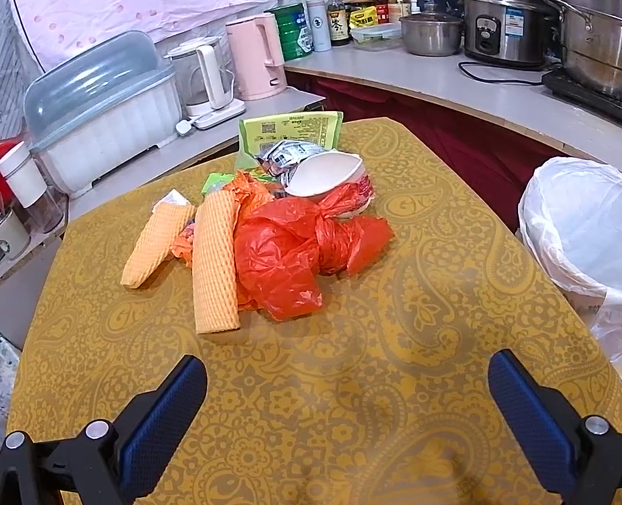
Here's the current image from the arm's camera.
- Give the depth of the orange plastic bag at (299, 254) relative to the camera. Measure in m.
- 0.290 m
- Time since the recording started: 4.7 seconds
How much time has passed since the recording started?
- 4.7 seconds have passed since the recording started.
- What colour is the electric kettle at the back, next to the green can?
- Light pink
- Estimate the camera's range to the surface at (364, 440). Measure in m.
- 0.233 m
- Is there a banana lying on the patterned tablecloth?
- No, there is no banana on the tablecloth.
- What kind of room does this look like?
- It looks like a kitchen, with cookware and appliances on the counters.
